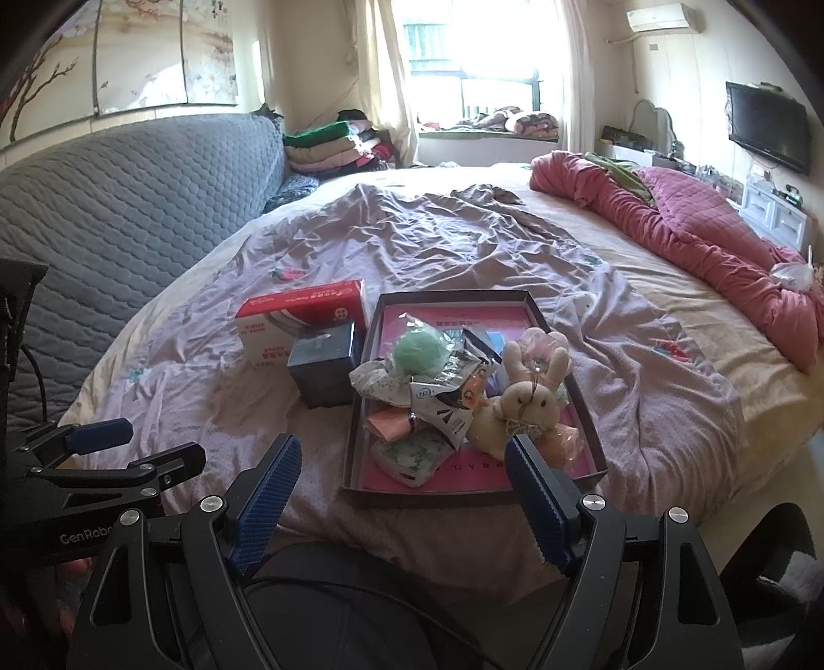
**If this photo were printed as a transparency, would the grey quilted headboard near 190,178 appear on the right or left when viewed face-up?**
Left

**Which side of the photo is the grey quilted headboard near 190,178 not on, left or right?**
Right

